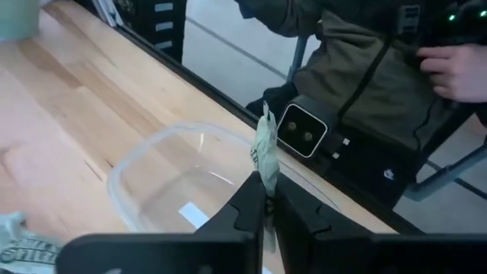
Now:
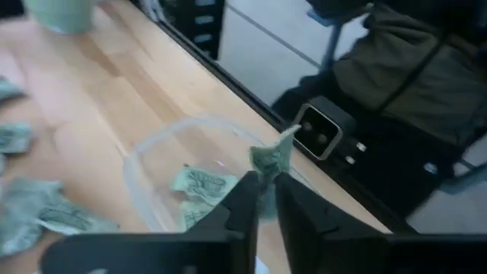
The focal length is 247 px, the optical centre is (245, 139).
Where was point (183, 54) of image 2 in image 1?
[149, 60]
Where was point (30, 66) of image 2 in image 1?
out of view
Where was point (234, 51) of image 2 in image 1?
[191, 59]
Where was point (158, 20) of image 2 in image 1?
[117, 25]
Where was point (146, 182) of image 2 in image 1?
[129, 201]
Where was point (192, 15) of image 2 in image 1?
[153, 21]
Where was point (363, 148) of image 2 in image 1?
[346, 142]
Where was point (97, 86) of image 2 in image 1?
[54, 99]
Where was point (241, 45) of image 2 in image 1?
[198, 52]
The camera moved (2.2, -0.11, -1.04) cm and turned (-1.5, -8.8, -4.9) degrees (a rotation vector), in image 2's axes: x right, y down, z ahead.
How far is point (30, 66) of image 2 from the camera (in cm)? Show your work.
In image 1: out of view, so can't triangulate
Depth by eye ≈ 26.5 cm
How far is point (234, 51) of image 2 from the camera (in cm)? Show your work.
In image 1: (191, 59)
Lens distortion: small
Without the rotation = (191, 59) rotated by (1.5, 8.8, 4.9) degrees = (237, 51)
Parallax in x = 237 - 234 = 3 px, too small to triangulate
Depth by eye ≈ 201.9 cm
